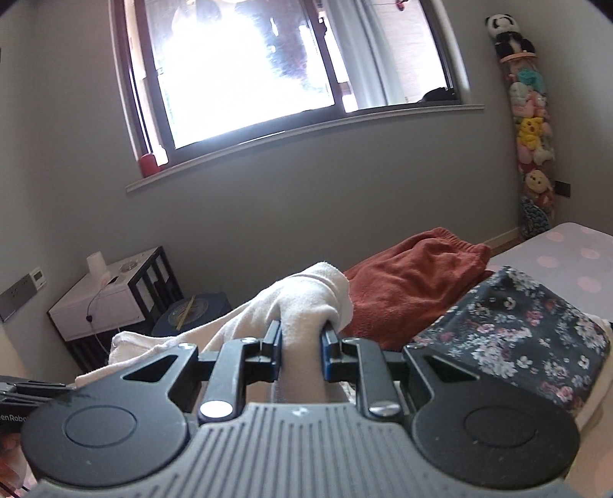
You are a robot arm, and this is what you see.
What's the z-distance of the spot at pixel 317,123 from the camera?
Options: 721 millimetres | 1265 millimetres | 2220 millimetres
1265 millimetres
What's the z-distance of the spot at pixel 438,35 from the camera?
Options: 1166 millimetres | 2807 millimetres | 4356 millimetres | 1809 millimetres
1166 millimetres
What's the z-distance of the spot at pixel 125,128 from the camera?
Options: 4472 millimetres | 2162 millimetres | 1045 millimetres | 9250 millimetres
1045 millimetres
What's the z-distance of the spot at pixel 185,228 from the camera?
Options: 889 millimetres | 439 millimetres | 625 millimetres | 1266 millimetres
1266 millimetres
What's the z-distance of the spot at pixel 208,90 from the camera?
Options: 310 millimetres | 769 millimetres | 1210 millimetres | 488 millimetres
1210 millimetres
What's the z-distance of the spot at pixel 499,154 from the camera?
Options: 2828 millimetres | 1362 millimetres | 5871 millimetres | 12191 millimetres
1362 millimetres
